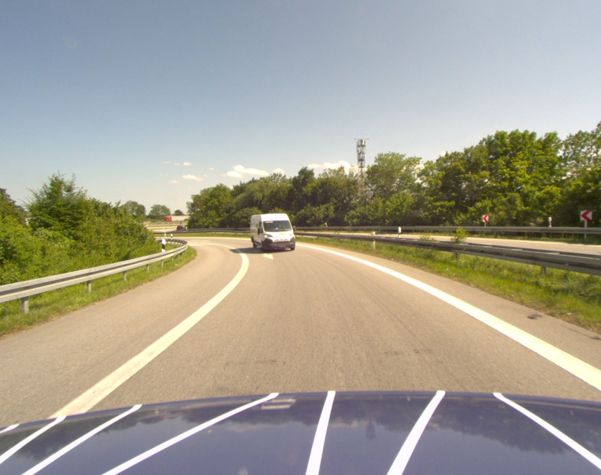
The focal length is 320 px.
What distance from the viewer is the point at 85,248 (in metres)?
15.7

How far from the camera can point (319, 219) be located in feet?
165

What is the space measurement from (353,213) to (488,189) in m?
18.2

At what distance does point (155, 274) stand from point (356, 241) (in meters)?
12.9

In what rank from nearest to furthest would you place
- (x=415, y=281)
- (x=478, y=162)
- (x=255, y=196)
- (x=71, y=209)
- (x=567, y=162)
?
1. (x=415, y=281)
2. (x=71, y=209)
3. (x=567, y=162)
4. (x=478, y=162)
5. (x=255, y=196)

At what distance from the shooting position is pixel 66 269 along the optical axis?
39.5ft

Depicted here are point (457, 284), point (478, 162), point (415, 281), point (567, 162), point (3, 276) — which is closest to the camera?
point (457, 284)

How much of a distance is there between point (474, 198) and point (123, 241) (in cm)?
3104

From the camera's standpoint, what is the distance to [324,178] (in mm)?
58276

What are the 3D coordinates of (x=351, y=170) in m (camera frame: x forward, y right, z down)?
(58.41, 9.73, -12.36)

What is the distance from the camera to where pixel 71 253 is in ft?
49.6

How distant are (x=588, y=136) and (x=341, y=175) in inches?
1476

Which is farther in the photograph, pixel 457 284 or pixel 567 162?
pixel 567 162

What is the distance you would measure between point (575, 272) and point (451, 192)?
29684 mm

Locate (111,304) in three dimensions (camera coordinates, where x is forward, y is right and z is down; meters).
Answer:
(8.70, -4.65, 1.66)

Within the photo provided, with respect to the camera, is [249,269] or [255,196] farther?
[255,196]

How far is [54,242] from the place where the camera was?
49.2 ft

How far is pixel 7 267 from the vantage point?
11.6 metres

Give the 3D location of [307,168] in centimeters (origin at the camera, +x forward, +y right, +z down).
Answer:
(6670, 199, -1434)

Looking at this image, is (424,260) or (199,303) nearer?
(199,303)

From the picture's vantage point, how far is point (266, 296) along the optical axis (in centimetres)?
819

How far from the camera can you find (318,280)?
9.85m

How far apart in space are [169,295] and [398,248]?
37.2 feet
